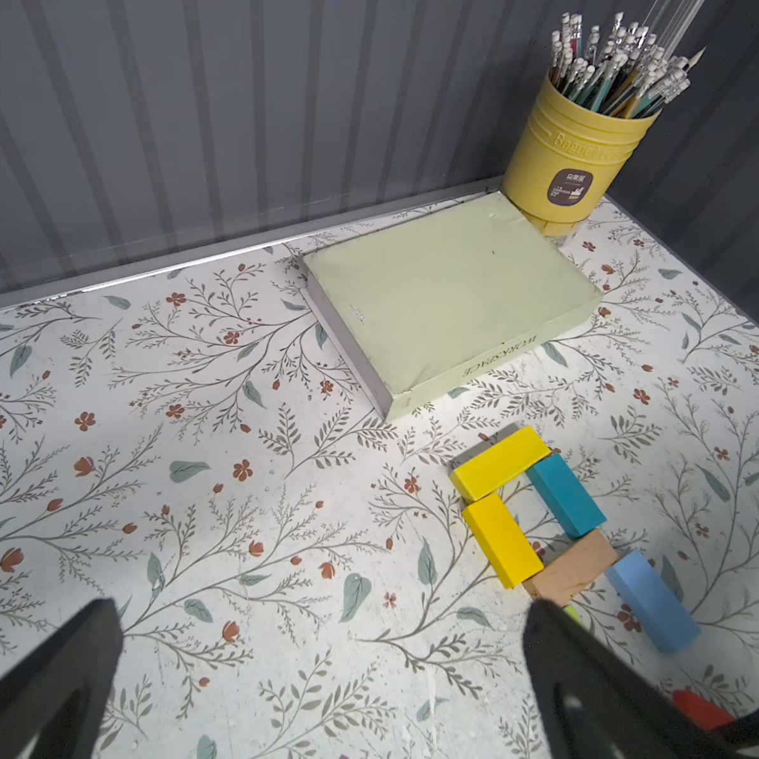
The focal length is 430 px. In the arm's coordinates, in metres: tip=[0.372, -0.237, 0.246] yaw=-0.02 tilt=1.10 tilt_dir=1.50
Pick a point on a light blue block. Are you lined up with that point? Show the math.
Light blue block: pixel (668, 623)
Spot straight below the gripper: (285, 677)
Gap right in the image ≈ 0.272 m
Gap up in the image ≈ 0.030 m
Image right, in the arm's axes = (cos(yaw), sin(yaw)) = (cos(-0.02), sin(-0.02)) = (1.000, -0.020)
Image up, in the arm's axes = (-sin(yaw), cos(yaw)) = (0.020, 1.000)
Move = gap right × image right + gap up × image up = 0.272 × (1.000, -0.020) + 0.030 × (0.020, 1.000) = (0.273, 0.025) m
Goal = tip + move = (0.372, -0.237) + (0.273, 0.025) = (0.645, -0.212) m
Distance to move = √(0.273² + 0.025²) = 0.274 m
Lined up (within 0.02 m)? 0.274 ≥ 0.02, so no
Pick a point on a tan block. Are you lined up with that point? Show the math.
Tan block: pixel (587, 560)
Spot straight below the gripper: (285, 677)
Gap right in the image ≈ 0.226 m
Gap up in the image ≈ 0.071 m
Image right, in the arm's axes = (cos(yaw), sin(yaw)) = (cos(-0.02), sin(-0.02)) = (1.000, -0.020)
Image up, in the arm's axes = (-sin(yaw), cos(yaw)) = (0.020, 1.000)
Move = gap right × image right + gap up × image up = 0.226 × (1.000, -0.020) + 0.071 × (0.020, 1.000) = (0.227, 0.066) m
Goal = tip + move = (0.372, -0.237) + (0.227, 0.066) = (0.599, -0.171) m
Distance to move = √(0.227² + 0.066²) = 0.236 m
Lined up (within 0.02 m)? 0.236 ≥ 0.02, so no
